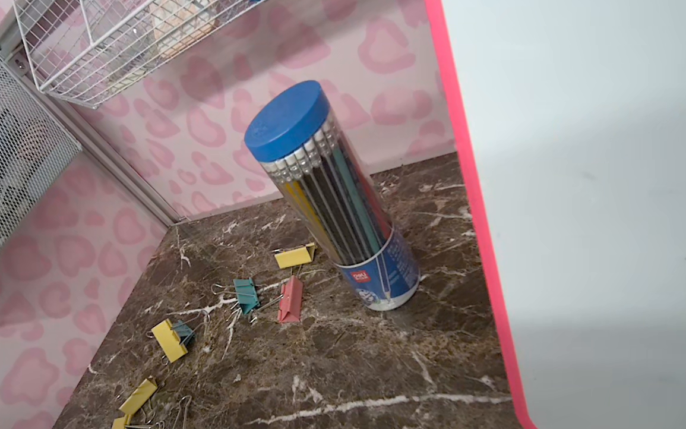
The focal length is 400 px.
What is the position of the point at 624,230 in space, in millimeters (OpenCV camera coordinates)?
(106, 7, 172)

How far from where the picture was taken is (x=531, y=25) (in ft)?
0.525

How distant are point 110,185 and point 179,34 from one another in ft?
1.630

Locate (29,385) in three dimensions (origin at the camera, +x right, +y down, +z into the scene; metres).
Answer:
(-0.522, 0.263, 0.563)

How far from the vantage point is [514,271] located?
0.194 meters

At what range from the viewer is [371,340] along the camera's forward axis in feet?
1.263

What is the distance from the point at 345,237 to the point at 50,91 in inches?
14.58

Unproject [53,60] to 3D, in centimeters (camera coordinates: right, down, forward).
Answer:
(-46.5, -23.0, 60.7)

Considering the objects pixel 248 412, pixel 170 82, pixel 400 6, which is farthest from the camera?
pixel 170 82

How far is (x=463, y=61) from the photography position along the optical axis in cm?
17.1

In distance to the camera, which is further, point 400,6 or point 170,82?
point 170,82

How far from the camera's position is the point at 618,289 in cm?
18.0

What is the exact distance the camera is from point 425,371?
33.9 cm

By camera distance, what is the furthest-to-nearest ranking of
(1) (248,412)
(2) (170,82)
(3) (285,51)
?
(2) (170,82) > (3) (285,51) > (1) (248,412)

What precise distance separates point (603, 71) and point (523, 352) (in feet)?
0.390

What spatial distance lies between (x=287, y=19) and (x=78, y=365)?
2.072ft

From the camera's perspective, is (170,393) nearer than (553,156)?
No

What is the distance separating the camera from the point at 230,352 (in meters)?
0.465

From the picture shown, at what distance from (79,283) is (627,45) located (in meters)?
0.786

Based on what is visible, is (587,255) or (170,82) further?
(170,82)

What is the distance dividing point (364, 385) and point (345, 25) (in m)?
0.365

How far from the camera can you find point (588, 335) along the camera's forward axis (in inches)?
7.54

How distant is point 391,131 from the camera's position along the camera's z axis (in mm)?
554
